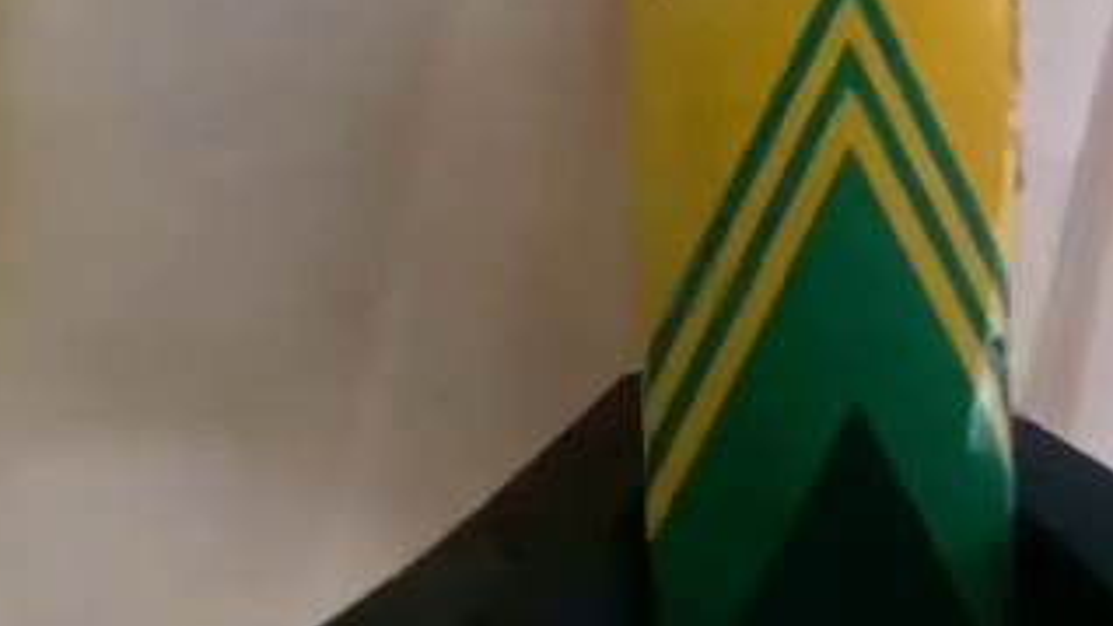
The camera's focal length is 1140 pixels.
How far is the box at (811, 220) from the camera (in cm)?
7.1
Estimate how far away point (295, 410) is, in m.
0.135
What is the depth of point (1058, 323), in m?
0.163
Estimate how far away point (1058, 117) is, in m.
0.161
